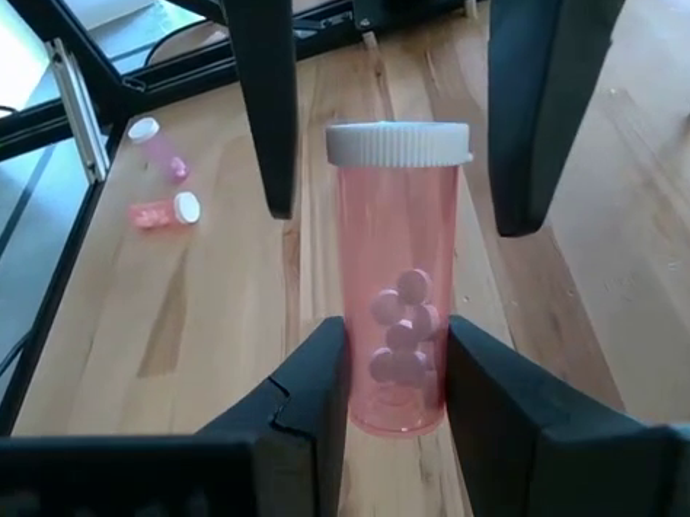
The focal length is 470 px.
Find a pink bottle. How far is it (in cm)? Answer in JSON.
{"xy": [396, 159], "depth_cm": 8.3}
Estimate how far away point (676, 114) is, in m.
0.33
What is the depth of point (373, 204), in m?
0.09
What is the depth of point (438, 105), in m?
0.41
